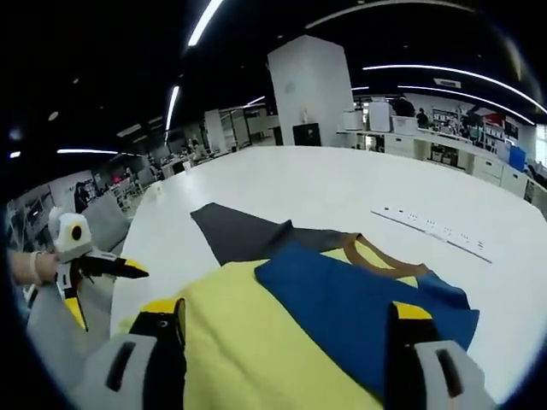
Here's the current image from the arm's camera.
Input: From where this photo was taken, how far away is point (412,227), in centimeters?
Output: Somewhere near 27.6cm.
Input: From the camera's point of view, is point (309,131) more than 100cm away? Return a boolean.
Output: true
Input: What is the distance between the camera and point (197,332), in centimeters?
Output: 17.0cm or so.
Input: Is point (370,110) set back farther from the camera than point (401,216)? Return a boolean.
Output: true
Input: How far from point (412,227) is point (227,199), in centimeters?
Output: About 49.9cm apart.
